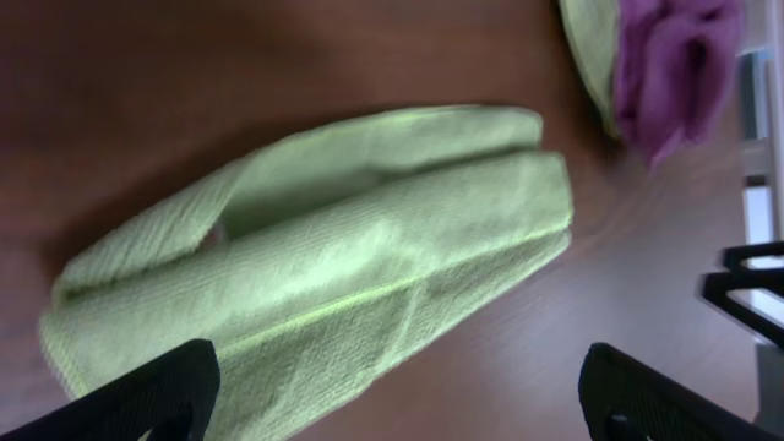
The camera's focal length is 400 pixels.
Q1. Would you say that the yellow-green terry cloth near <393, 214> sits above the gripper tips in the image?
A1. Yes.

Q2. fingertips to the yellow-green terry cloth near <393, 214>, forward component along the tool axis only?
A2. Looks like 11.5 centimetres.

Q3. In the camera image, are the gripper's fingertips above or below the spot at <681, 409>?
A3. The gripper's fingertips appear above the spot at <681, 409> in the camera image.

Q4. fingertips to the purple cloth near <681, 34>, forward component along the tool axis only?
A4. Looks like 25.4 centimetres.

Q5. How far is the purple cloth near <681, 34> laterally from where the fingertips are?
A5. Best guess: 21.3 centimetres right.

